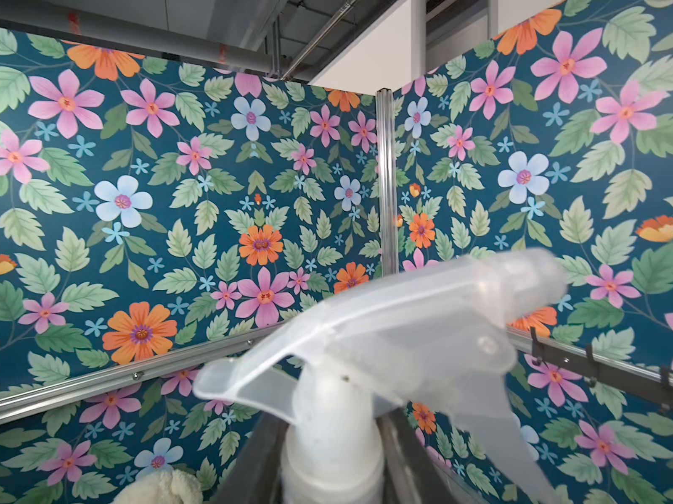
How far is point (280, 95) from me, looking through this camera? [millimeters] 639 mm
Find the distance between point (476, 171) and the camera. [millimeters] 597 mm
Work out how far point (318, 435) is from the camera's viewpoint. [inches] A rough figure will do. 3 in
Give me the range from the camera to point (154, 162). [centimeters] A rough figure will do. 51 cm
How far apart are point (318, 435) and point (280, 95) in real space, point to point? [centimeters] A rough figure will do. 70 cm
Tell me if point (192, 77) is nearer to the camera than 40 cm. No
